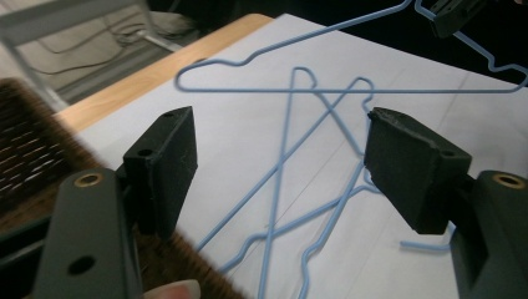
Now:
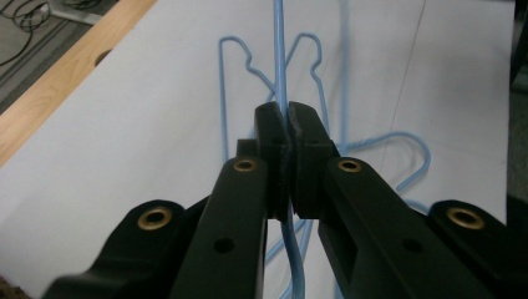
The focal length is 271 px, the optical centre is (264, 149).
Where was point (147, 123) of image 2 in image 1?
[226, 109]
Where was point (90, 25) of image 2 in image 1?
[170, 51]
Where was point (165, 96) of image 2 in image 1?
[243, 94]
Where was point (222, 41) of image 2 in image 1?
[295, 69]
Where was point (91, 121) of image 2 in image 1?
[184, 98]
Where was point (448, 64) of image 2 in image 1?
[479, 123]
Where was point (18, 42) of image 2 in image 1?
[111, 52]
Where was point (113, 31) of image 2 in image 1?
[211, 47]
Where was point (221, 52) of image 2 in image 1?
[293, 76]
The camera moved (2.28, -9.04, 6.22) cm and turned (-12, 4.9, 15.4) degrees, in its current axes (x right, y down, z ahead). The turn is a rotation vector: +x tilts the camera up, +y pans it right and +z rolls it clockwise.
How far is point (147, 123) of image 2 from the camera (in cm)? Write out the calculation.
In image 1: (226, 109)
Lens distortion: small
With the camera's turn undone = (226, 109) rotated by (12, -4.9, -15.4) degrees = (182, 64)
Shift in y = 64 - 123 = -59 px
Pixels from centre = 64 - 149 = -85 px
Depth = (focal length * move down - pixels from centre * move ahead) / shift = (271 * (-9.04) - (-85) * 6.22) / (-59) = (-2449.84 - (-528.7)) / (-59) = -1921.14 / (-59) = 32.6 cm
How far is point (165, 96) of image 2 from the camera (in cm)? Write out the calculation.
In image 1: (243, 94)
Lens distortion: small
With the camera's turn undone = (243, 94) rotated by (12, -4.9, -15.4) degrees = (194, 43)
Shift in y = 43 - 96 = -53 px
Pixels from centre = 43 - 149 = -106 px
Depth = (focal length * move down - pixels from centre * move ahead) / shift = (271 * (-9.04) - (-106) * 6.22) / (-53) = (-2449.84 - (-659.32)) / (-53) = -1790.52 / (-53) = 33.8 cm
